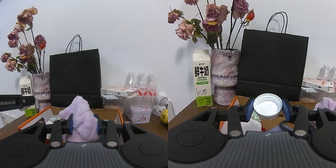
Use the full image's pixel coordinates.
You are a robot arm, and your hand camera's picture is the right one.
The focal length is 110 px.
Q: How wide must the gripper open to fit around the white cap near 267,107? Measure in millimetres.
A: 37
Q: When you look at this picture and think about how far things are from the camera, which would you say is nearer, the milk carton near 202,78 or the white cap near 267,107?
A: white cap
